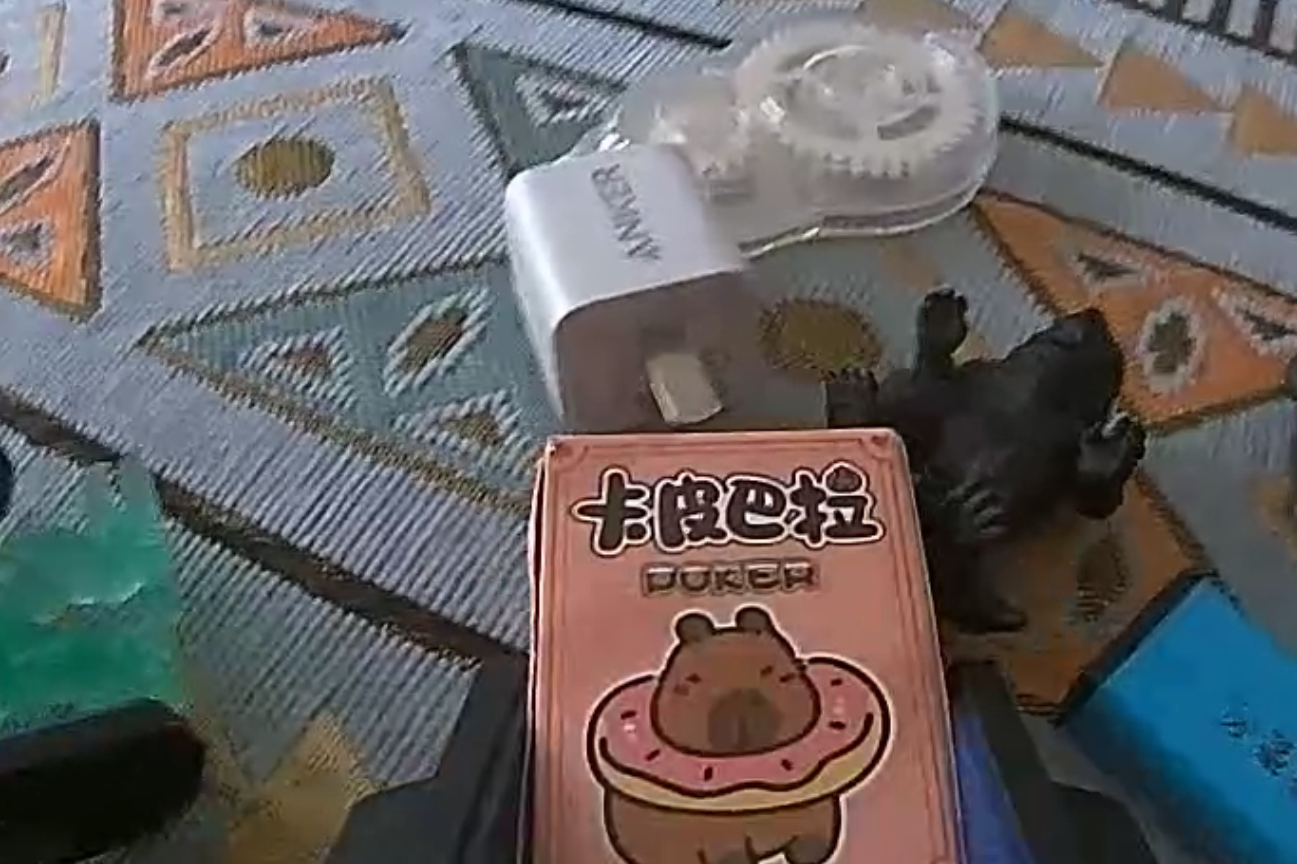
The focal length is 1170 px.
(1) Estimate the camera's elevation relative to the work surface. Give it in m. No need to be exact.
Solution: 0.13
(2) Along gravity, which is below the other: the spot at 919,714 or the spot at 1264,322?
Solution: spot at 1264,322
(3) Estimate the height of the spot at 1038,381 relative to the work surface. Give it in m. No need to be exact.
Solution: 0.02
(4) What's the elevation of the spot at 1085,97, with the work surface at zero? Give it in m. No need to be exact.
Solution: 0.00
